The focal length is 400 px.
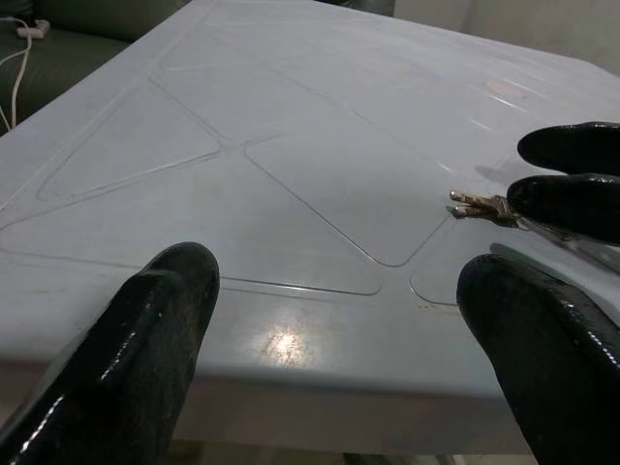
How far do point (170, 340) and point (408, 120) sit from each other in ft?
0.905

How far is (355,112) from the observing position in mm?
294

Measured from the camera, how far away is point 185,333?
7.9 centimetres

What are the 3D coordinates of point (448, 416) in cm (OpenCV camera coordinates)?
(4.1, 5.6, 12.0)

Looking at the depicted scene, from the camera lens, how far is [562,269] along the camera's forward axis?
0.182 m

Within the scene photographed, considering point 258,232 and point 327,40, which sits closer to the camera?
point 258,232

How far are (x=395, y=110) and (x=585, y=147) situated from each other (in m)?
0.141

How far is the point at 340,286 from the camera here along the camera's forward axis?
5.68 inches

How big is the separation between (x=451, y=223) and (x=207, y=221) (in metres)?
0.117

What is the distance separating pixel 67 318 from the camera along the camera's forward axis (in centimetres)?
11.0

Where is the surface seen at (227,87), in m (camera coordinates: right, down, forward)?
(-0.063, -0.106, 0.283)

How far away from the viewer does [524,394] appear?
76 mm

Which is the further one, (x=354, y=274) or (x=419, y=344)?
(x=354, y=274)

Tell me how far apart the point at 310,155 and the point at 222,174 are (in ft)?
0.187

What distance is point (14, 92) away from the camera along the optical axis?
0.892 meters

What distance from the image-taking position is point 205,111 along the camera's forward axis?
24.1cm

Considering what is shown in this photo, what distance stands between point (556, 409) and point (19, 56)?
1.218 metres

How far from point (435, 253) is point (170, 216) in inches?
4.44

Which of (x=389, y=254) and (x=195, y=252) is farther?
(x=389, y=254)

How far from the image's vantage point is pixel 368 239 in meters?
0.171

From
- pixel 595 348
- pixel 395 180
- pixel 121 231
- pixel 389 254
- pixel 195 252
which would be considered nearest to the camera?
pixel 595 348

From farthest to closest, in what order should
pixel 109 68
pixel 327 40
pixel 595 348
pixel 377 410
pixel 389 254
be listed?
pixel 327 40 > pixel 109 68 > pixel 389 254 > pixel 377 410 > pixel 595 348

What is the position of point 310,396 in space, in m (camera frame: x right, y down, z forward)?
(-0.001, 0.047, 0.114)
